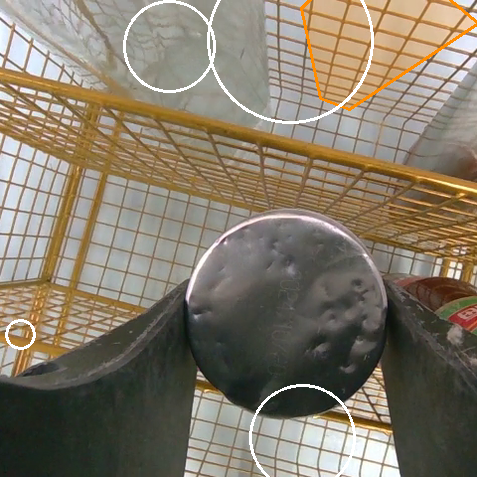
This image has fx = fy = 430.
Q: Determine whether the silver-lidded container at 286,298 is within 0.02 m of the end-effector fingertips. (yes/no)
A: No.
